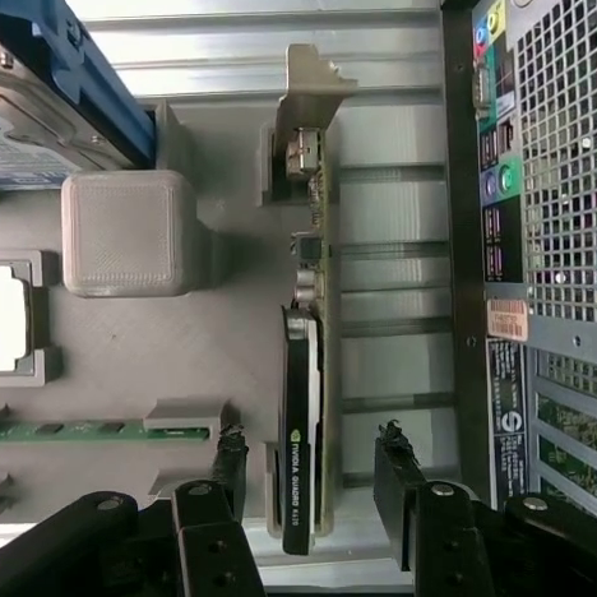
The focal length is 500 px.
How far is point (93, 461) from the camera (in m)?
0.25
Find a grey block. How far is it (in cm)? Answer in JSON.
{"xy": [126, 231], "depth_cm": 11.1}
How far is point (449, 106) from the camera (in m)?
0.24
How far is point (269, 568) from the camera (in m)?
0.26
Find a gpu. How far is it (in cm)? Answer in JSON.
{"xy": [301, 407], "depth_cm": 18.0}
